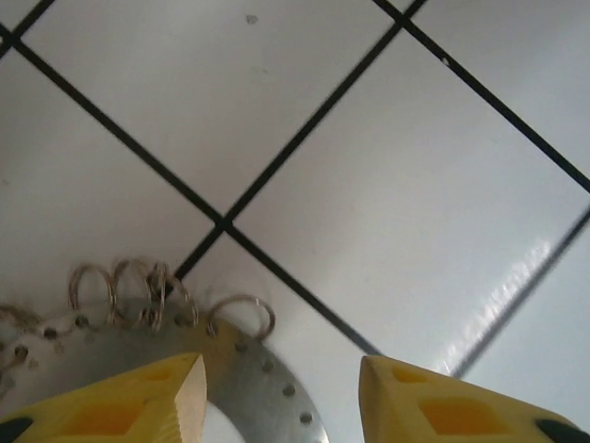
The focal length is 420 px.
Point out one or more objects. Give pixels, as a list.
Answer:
- keyring (272,318)

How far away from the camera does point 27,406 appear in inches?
5.56

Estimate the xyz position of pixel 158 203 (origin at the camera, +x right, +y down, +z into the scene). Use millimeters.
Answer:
(-49, -6, 147)

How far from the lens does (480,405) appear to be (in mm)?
71

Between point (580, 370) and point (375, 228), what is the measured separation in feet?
0.306

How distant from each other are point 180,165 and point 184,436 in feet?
0.316

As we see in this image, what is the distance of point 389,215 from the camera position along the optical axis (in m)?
0.155

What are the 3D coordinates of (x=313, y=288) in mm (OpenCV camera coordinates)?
(7, 24, 152)

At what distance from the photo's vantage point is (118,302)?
14.5 centimetres

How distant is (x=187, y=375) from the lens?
78 mm

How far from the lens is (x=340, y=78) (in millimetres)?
154

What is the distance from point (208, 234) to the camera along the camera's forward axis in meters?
0.149

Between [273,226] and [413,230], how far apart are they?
51 mm

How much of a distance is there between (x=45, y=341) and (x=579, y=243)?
0.197 meters

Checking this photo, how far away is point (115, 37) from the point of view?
14.7 centimetres
